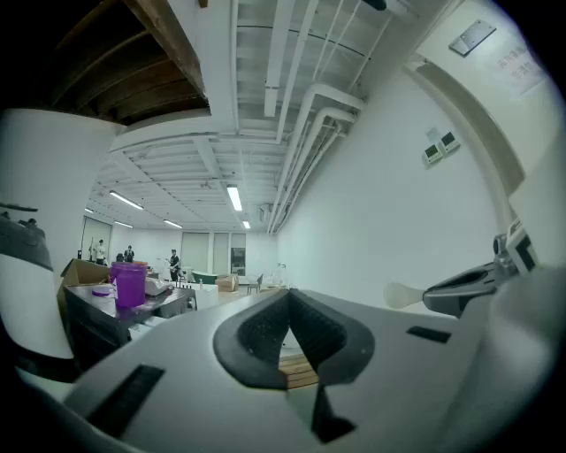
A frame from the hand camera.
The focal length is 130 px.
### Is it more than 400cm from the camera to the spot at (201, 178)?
no

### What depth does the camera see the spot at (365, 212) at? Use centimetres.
Looks like 96.6cm.

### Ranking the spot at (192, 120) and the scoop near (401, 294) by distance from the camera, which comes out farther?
The spot at (192, 120) is farther.

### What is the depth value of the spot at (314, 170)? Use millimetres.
Around 2032mm.

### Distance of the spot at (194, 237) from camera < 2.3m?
no

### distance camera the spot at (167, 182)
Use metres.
The spot at (167, 182) sits about 2.256m away.

